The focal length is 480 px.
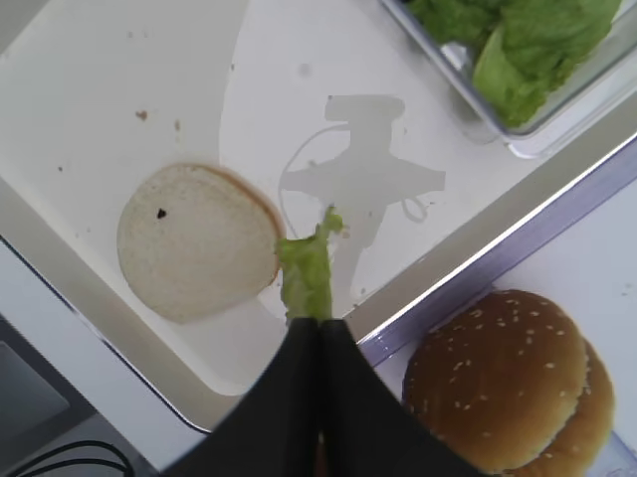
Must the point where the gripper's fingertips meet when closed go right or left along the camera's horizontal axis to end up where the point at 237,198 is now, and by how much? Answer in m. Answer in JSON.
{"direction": "left", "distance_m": 0.044}

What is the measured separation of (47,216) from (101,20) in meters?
0.114

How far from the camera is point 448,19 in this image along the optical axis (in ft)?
0.738

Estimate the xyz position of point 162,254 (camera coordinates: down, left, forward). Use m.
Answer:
(0.017, 0.086, 0.265)

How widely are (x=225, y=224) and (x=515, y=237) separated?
15.2cm

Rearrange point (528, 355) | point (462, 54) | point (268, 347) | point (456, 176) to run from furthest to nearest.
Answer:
point (268, 347) → point (456, 176) → point (462, 54) → point (528, 355)

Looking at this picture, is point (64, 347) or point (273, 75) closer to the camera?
point (273, 75)

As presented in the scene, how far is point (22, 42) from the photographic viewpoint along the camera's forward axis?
262mm

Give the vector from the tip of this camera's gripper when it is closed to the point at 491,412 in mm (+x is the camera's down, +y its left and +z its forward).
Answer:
(41, -66, 72)

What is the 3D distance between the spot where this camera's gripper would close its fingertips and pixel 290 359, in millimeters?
26

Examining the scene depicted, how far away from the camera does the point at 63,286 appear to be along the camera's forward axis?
0.884 feet

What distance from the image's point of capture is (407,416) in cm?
7.6

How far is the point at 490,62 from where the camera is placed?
0.705 feet

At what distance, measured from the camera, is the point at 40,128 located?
27.2 centimetres

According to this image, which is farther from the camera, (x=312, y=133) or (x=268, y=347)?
(x=268, y=347)

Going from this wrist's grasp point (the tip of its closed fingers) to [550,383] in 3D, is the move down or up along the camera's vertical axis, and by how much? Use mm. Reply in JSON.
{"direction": "down", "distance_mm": 29}

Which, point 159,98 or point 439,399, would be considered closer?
point 439,399

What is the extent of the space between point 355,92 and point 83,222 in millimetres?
171

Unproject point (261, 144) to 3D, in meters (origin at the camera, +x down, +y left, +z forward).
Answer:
(-0.043, 0.032, 0.261)

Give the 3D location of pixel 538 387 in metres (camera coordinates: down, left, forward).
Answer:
(0.063, -0.084, 0.188)

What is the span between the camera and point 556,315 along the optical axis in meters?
0.208

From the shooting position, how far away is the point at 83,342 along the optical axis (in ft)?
0.992

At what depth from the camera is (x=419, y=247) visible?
0.265 metres

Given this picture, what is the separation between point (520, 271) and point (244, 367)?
0.551 ft

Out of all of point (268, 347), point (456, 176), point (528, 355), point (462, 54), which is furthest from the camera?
point (268, 347)

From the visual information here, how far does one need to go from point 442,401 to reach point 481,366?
0.88 inches

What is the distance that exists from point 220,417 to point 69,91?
203 mm
